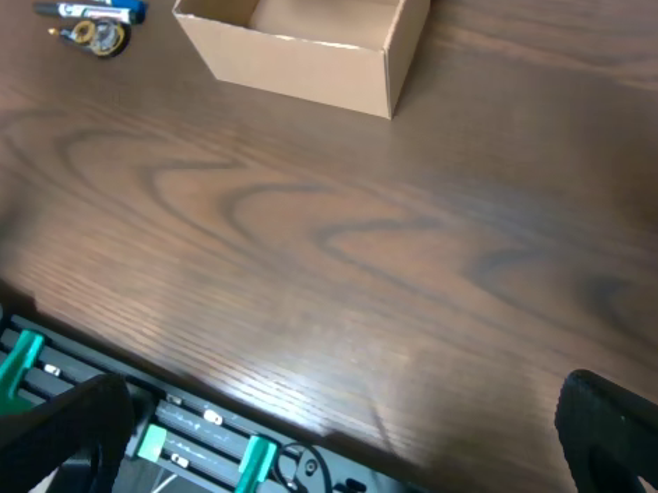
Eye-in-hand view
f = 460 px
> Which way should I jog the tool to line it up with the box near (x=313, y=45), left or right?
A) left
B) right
A
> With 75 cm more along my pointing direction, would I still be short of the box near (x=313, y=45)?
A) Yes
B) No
B
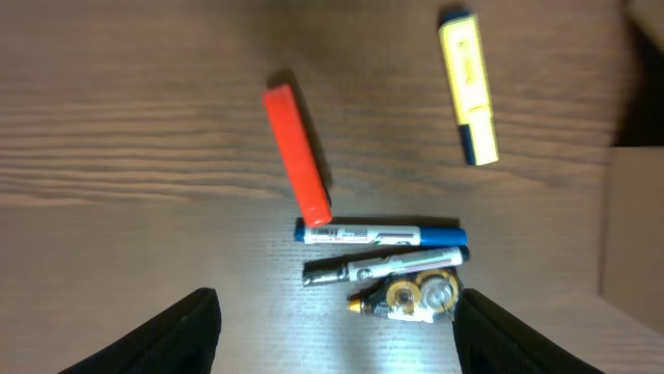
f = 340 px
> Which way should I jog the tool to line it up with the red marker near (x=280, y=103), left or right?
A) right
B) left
B
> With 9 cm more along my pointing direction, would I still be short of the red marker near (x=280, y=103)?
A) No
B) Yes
B
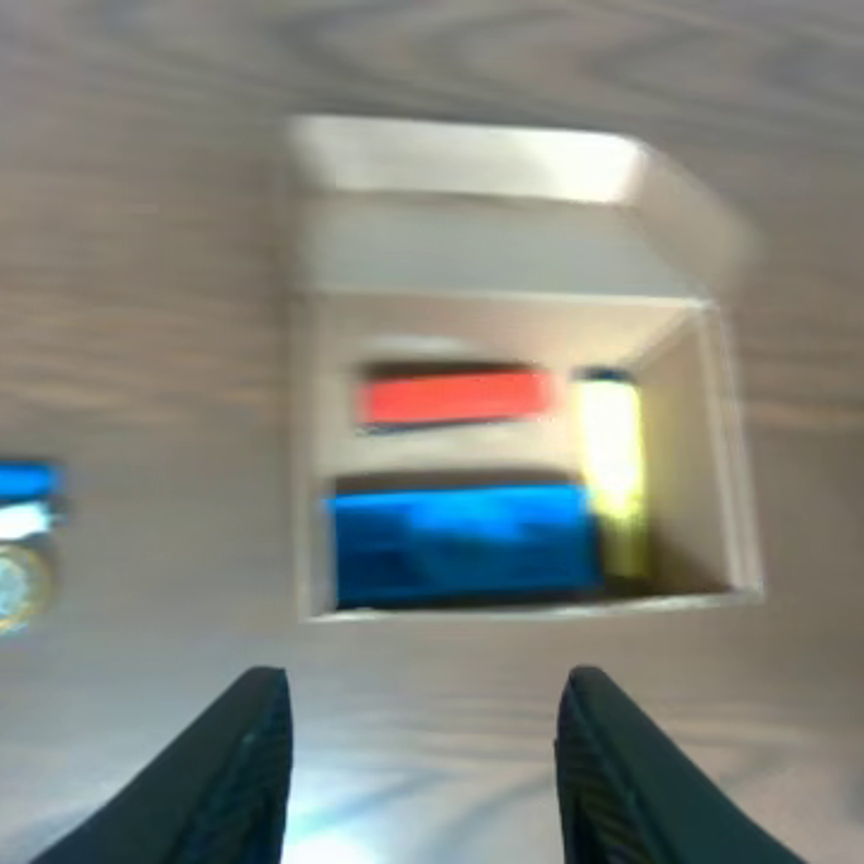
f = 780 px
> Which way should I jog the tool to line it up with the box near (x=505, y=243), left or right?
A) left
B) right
B
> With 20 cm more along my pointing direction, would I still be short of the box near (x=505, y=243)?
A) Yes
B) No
A
